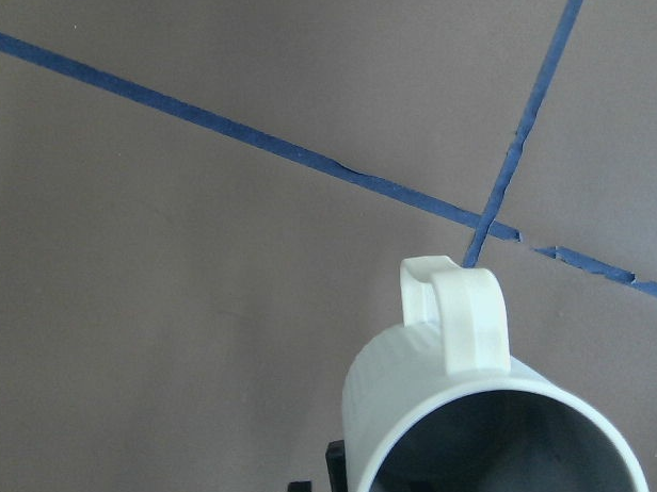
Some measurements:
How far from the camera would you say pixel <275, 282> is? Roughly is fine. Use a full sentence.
Pixel <275, 282> sits 33cm from the camera.
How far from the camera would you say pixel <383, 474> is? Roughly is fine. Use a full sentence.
Pixel <383, 474> sits 19cm from the camera.
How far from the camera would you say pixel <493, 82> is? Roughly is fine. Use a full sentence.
Pixel <493, 82> sits 32cm from the camera.
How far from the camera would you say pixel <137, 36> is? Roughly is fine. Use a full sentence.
Pixel <137, 36> sits 29cm from the camera.
